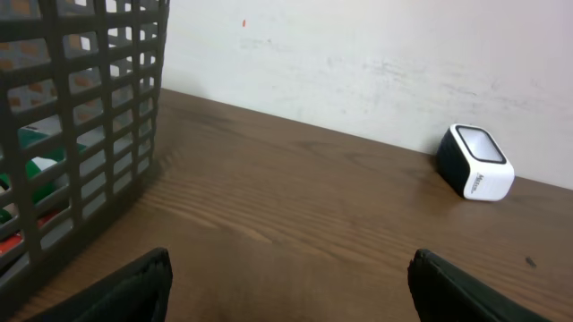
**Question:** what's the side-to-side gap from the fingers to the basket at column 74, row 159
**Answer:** Left: 14.9 centimeters.

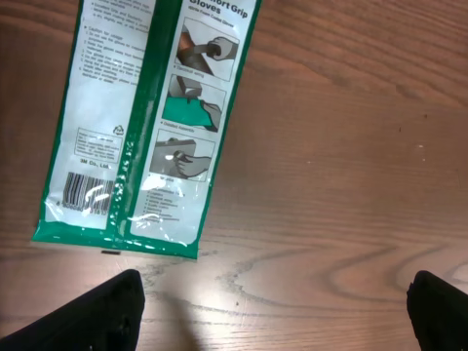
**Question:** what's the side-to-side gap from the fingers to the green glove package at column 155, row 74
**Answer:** Left: 9.8 centimeters.

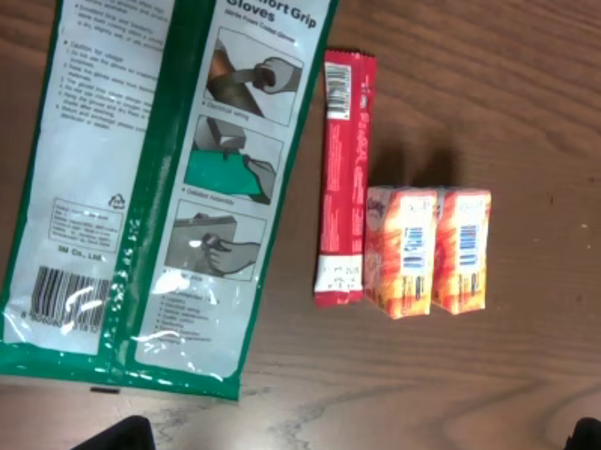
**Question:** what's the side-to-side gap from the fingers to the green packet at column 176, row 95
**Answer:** Left: 9.6 centimeters.

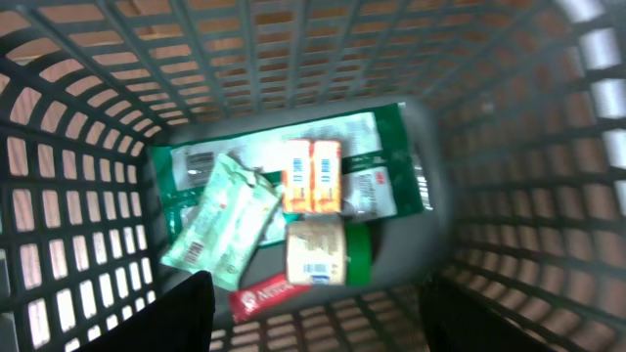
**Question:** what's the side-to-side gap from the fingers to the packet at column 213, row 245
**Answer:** Left: 10.8 centimeters.

